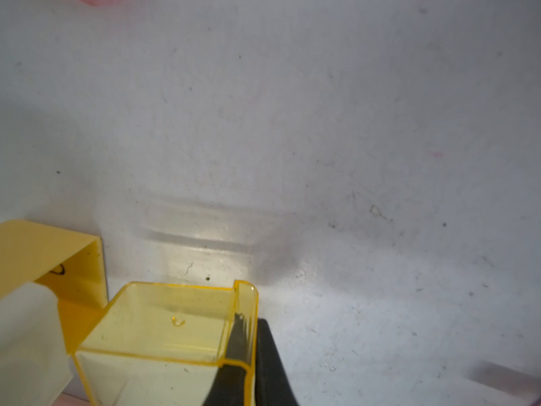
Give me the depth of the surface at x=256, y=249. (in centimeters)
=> 10.3 cm
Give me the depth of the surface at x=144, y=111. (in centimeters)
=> 8.5 cm
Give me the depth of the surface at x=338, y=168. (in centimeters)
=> 9.0 cm
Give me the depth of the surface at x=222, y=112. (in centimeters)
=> 8.4 cm
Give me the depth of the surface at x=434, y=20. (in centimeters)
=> 7.4 cm
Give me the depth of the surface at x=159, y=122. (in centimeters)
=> 8.6 cm
